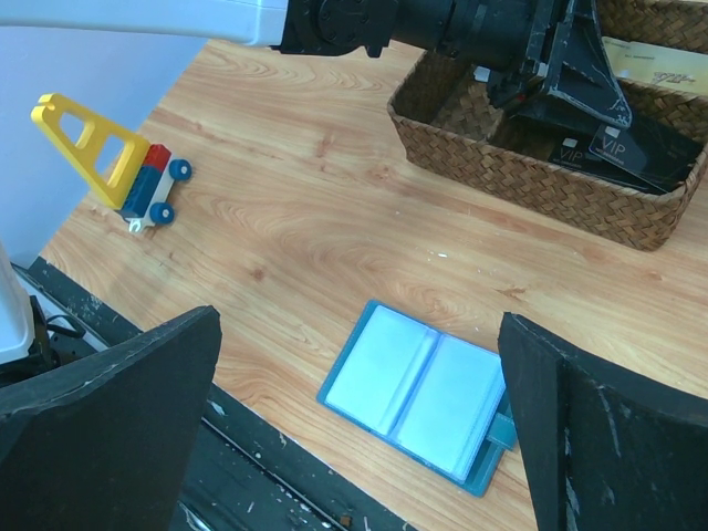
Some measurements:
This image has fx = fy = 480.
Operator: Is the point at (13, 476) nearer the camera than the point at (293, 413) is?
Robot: yes
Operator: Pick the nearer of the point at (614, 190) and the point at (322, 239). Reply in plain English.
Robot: The point at (614, 190) is in front.
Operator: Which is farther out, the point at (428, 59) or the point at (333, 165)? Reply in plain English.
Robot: I think the point at (333, 165).
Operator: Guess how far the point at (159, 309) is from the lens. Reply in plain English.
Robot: The camera is 543 mm from the point at (159, 309).
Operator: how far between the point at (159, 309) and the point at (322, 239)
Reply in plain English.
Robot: I'd say 204 mm.
